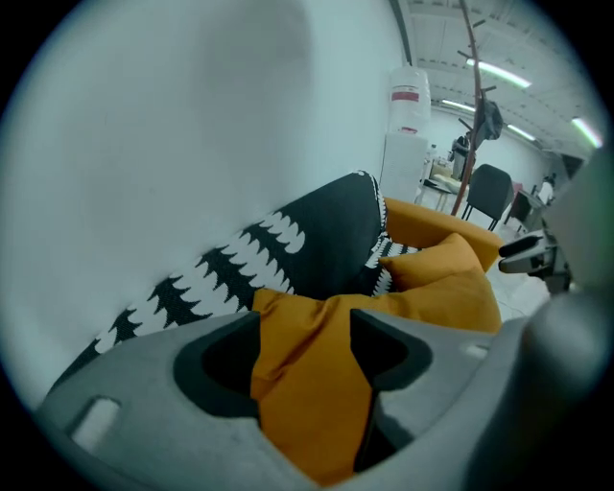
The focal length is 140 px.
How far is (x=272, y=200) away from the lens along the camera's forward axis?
23.3 centimetres

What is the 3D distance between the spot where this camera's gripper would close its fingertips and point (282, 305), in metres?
0.06

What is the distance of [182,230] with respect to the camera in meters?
0.13

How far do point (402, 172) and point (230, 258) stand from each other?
3.690 ft

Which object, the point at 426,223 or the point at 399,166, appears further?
the point at 399,166

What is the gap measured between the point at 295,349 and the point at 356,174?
48.6 cm

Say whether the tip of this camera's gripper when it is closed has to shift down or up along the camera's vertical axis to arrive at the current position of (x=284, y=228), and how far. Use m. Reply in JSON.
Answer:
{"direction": "up", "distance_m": 0.075}

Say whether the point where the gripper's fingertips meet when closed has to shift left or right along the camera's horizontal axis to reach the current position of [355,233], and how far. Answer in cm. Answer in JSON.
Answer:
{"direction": "right", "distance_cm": 11.8}

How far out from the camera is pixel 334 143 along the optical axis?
320 millimetres

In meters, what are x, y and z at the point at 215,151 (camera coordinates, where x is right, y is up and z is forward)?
(-0.104, 0.105, 0.132)

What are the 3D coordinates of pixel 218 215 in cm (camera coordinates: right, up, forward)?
(-11.2, 3.5, 16.5)

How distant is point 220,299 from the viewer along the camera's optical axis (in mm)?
137

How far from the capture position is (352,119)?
355 millimetres

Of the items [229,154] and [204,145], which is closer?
[204,145]

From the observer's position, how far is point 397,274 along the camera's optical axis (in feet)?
1.07

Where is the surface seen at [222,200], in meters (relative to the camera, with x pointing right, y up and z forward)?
(-0.106, 0.053, 0.162)

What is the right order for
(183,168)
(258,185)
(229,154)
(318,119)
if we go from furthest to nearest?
(318,119) → (258,185) → (229,154) → (183,168)

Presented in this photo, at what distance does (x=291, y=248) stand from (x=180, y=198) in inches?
5.94

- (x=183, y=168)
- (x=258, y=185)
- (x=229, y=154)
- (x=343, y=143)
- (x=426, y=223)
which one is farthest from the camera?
(x=426, y=223)

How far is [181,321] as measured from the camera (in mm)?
107

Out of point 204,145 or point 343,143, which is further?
point 343,143

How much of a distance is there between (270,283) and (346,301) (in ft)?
0.34

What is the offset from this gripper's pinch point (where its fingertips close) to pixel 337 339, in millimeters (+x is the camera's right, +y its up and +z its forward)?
(25, -53, 31)

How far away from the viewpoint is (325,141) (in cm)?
29.2

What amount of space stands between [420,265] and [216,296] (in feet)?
1.35

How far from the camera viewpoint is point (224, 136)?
0.13 metres

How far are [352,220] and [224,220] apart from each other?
0.939ft
